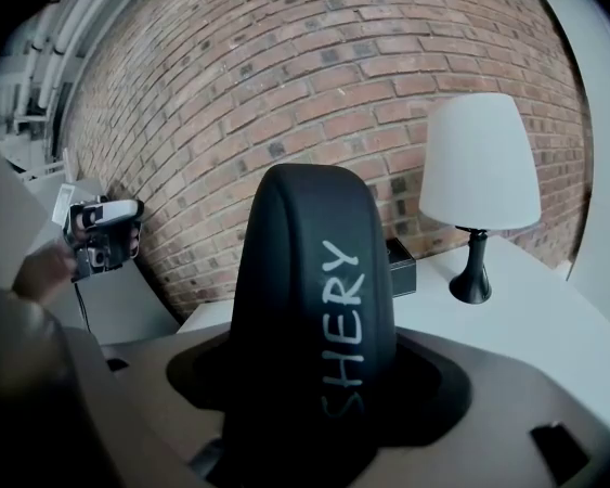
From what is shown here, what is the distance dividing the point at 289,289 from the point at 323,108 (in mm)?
417

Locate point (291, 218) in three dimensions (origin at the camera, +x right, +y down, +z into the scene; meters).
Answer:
(-0.006, -0.013, 0.080)

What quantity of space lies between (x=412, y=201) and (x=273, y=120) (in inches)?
16.01

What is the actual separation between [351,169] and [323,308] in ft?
1.248

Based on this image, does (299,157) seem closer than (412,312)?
No

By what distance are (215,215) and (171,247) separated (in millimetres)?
307

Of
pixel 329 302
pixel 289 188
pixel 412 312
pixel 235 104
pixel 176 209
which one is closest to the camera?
pixel 329 302

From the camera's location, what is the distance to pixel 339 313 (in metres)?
0.067

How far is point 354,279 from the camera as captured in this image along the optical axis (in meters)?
0.072

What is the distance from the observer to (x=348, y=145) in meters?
0.345

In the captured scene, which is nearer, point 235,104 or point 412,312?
point 412,312

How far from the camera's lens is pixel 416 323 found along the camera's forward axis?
26.9 cm

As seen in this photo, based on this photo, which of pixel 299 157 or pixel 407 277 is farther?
pixel 299 157

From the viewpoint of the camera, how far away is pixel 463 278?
0.853 ft

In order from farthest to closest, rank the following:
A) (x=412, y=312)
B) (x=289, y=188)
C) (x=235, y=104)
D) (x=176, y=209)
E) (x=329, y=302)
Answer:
1. (x=176, y=209)
2. (x=235, y=104)
3. (x=412, y=312)
4. (x=289, y=188)
5. (x=329, y=302)

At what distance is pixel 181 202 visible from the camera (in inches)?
19.08

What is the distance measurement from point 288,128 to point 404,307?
50.1cm

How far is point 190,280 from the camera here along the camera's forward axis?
0.647m

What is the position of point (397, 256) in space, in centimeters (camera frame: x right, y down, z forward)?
(20.7, 2.8, 33.4)

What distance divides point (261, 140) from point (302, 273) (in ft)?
1.378

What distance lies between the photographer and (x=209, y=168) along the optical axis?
1.380ft

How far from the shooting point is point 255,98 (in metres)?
0.323

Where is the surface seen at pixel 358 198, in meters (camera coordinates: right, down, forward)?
(0.030, -0.026, 0.088)
